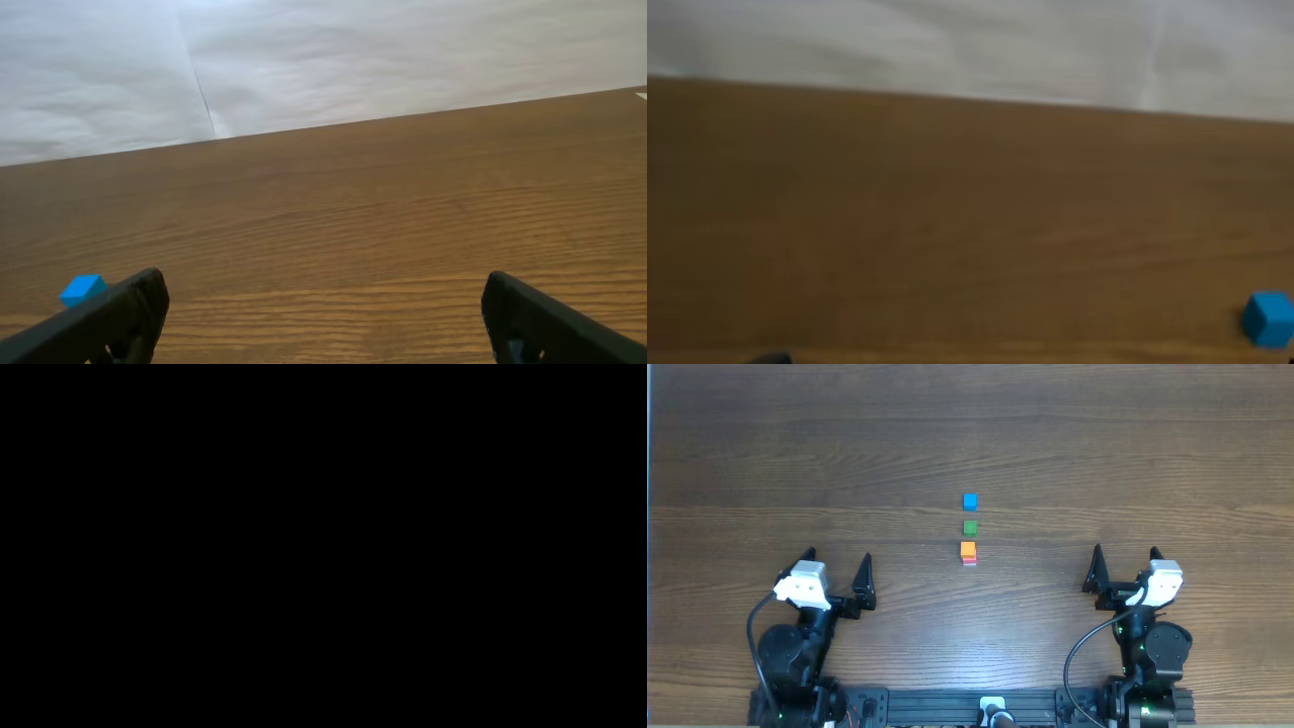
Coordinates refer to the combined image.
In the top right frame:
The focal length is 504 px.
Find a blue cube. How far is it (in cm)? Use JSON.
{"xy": [1271, 319], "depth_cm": 33.8}
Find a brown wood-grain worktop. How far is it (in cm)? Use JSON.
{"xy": [935, 233], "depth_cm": 40.6}
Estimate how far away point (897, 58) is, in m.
0.594
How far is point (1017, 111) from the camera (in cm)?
62.0
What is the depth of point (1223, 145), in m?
0.620
